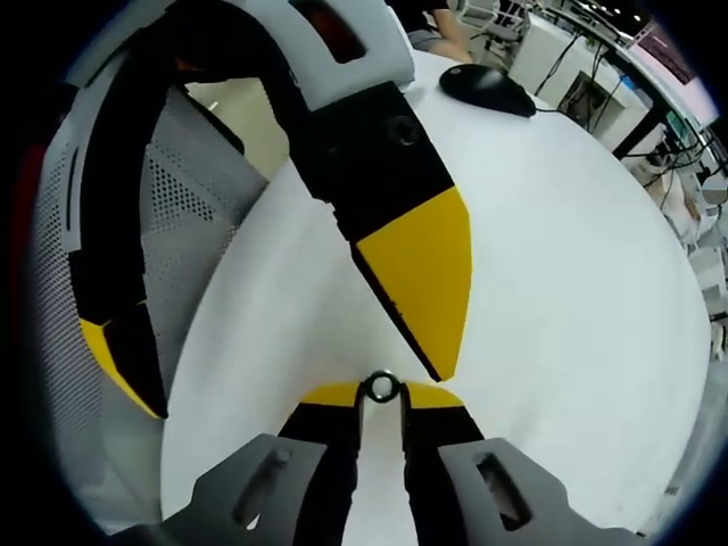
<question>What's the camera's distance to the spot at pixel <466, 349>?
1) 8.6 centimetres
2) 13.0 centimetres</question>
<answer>2)</answer>
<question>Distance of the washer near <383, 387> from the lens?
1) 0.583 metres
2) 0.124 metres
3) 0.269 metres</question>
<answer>2)</answer>
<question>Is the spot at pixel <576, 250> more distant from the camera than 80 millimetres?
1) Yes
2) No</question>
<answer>1)</answer>
